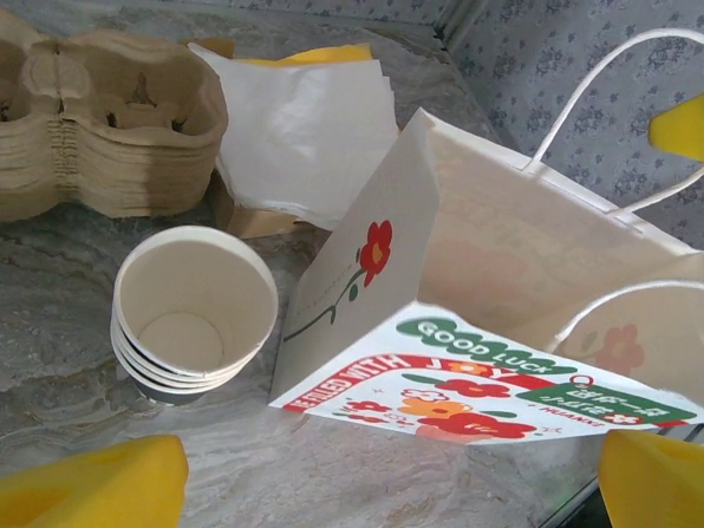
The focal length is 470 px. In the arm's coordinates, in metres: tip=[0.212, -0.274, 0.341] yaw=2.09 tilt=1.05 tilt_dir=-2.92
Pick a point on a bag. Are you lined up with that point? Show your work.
Bag: pixel (496, 272)
Going straight down, the gripper lands at: (190, 526)
Error right in the image ~ 0.163 m
Error up in the image ~ 0.168 m
Image right, in the arm's axes = (cos(yaw), sin(yaw)) = (cos(2.09), sin(2.09)) = (-0.496, 0.868)
Image up, in the arm's axes = (-sin(yaw), cos(yaw)) = (-0.868, -0.496)
Move = error right * image right + error up * image up = 0.163 * (-0.496, 0.868) + 0.168 * (-0.868, -0.496) = (-0.227, 0.058) m
Target = tip + move = (0.212, -0.274) + (-0.227, 0.058) = (-0.015, -0.216) m
Distance to move = sqrt((-0.227)**2 + 0.058**2) = 0.234 m
Lined up (within 0.02 m)? 0.234 >= 0.02, so no
